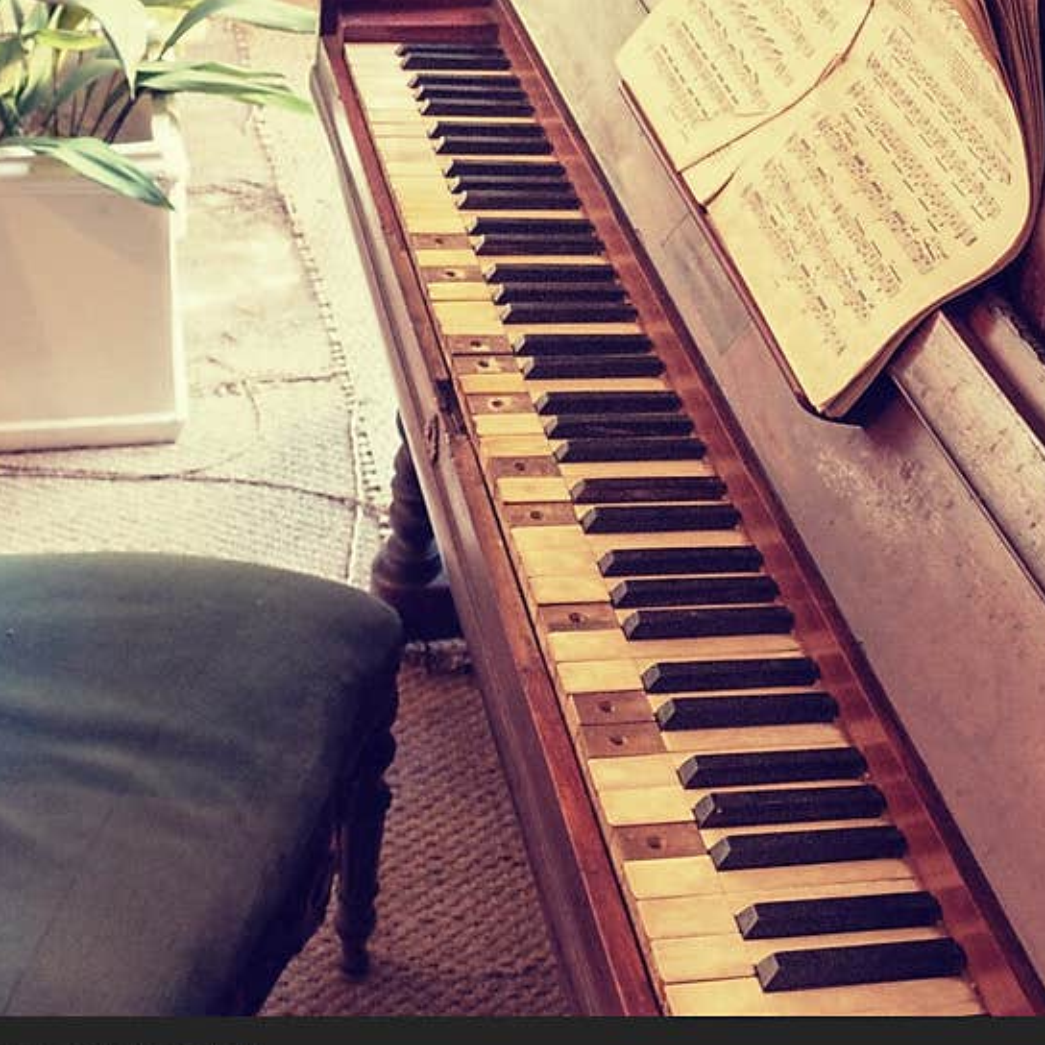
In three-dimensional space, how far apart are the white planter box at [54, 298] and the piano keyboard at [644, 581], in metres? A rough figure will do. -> 1.3
